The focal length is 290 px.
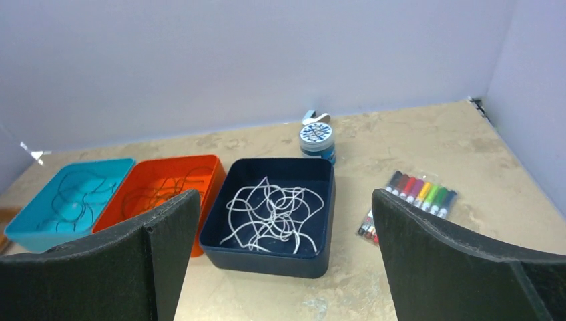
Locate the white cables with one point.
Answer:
[270,210]

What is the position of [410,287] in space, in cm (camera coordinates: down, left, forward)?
(4.4, -4.4, 10.5)

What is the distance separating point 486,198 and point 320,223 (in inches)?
10.22

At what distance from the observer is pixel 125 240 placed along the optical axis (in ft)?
0.271

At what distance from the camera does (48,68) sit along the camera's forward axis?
2.070 ft

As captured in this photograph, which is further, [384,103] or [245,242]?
[384,103]

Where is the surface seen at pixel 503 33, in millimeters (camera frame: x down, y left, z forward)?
(-248, -406, 541)

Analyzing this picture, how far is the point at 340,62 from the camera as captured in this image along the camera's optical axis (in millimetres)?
594

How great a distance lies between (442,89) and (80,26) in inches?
29.68

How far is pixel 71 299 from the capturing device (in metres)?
0.062

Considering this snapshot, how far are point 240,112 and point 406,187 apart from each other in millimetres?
407

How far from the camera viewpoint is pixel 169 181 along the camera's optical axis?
60.6 cm

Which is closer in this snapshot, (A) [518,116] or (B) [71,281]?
(B) [71,281]

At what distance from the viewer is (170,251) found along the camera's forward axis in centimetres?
11.2

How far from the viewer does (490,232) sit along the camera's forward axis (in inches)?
15.92

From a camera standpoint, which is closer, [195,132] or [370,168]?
[370,168]

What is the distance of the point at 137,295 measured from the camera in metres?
0.088

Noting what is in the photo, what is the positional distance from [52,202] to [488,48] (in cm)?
93.2
